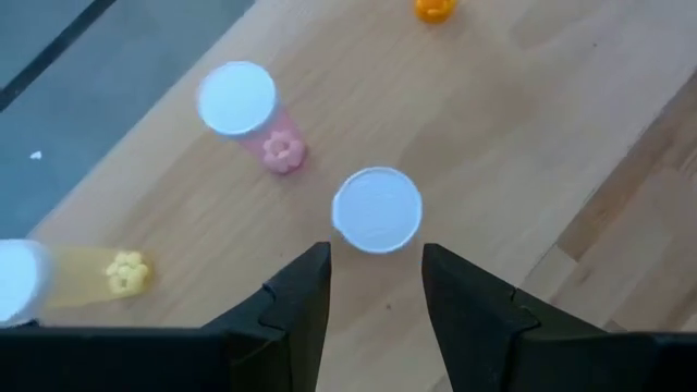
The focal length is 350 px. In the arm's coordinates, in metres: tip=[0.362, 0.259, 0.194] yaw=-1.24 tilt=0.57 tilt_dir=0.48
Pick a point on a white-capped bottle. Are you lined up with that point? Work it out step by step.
White-capped bottle: pixel (377, 209)
Going straight down, the gripper lands at: (383, 260)
Gap right in the image ≈ -0.002 m
Gap up in the image ≈ 0.016 m
Image right, in the arm's axes = (cos(yaw), sin(yaw)) = (cos(-1.24), sin(-1.24)) = (0.325, -0.946)
Image up, in the arm's axes = (-sin(yaw), cos(yaw)) = (0.946, 0.325)
Move = gap right × image right + gap up × image up = -0.002 × (0.325, -0.946) + 0.016 × (0.946, 0.325) = (0.014, 0.007) m
Goal = tip + move = (0.362, 0.259) + (0.014, 0.007) = (0.376, 0.266) m
Distance to move = √(0.014² + 0.007²) = 0.016 m
Lined up (within 0.02 m)? 0.016 < 0.02, so yes
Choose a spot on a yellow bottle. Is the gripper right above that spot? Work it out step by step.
Yellow bottle: pixel (65, 276)
Going straight down, the gripper lands at: (383, 260)
Gap right in the image ≈ -0.111 m
Gap up in the image ≈ -0.005 m
Image right, in the arm's axes = (cos(yaw), sin(yaw)) = (cos(-1.24), sin(-1.24)) = (0.325, -0.946)
Image up, in the arm's axes = (-sin(yaw), cos(yaw)) = (0.946, 0.325)
Move = gap right × image right + gap up × image up = -0.111 × (0.325, -0.946) + (-0.005) × (0.946, 0.325) = (-0.041, 0.103) m
Goal = tip + move = (0.362, 0.259) + (-0.041, 0.103) = (0.321, 0.362) m
Distance to move = √((-0.041)² + 0.103²) = 0.111 m
Lined up (within 0.02 m)? 0.111 ≥ 0.02, so no
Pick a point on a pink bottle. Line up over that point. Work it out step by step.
Pink bottle: pixel (253, 114)
Going straight down, the gripper lands at: (383, 260)
Gap right in the image ≈ -0.041 m
Gap up in the image ≈ 0.047 m
Image right, in the arm's axes = (cos(yaw), sin(yaw)) = (cos(-1.24), sin(-1.24)) = (0.325, -0.946)
Image up, in the arm's axes = (-sin(yaw), cos(yaw)) = (0.946, 0.325)
Move = gap right × image right + gap up × image up = -0.041 × (0.325, -0.946) + 0.047 × (0.946, 0.325) = (0.031, 0.054) m
Goal = tip + move = (0.362, 0.259) + (0.031, 0.054) = (0.393, 0.313) m
Distance to move = √(0.031² + 0.054²) = 0.062 m
Already lined up (within 0.02 m)? 0.062 ≥ 0.02, so no
